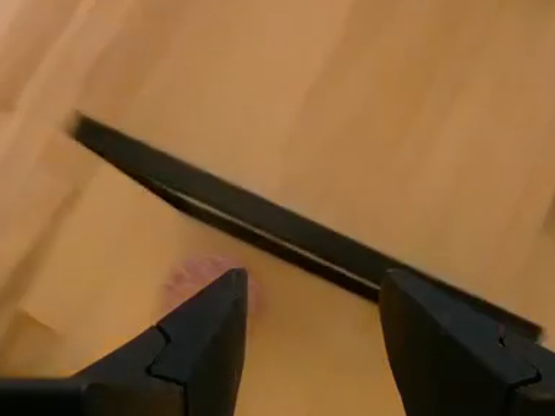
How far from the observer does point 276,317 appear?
13.83 inches

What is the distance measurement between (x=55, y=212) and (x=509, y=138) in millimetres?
364

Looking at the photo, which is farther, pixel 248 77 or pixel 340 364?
pixel 340 364

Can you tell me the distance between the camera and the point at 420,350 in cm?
8.3

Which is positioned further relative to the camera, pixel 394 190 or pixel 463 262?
pixel 463 262

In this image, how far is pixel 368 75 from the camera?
0.730ft

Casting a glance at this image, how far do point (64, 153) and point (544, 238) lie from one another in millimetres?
382

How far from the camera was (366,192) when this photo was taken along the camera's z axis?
213mm

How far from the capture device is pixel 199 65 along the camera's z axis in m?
0.228

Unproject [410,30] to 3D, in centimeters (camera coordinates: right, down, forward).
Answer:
(6.4, -8.5, 22.5)

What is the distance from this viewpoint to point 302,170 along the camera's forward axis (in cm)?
21.7

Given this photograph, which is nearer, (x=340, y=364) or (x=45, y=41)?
(x=340, y=364)

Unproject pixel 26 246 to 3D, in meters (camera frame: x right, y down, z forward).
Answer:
(-0.203, 0.031, 0.371)

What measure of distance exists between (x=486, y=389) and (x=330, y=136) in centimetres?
16.6

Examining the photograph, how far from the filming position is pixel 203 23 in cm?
23.1

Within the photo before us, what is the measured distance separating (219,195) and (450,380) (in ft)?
0.516

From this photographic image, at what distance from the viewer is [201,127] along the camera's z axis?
0.730 feet

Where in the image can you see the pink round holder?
(196,282)
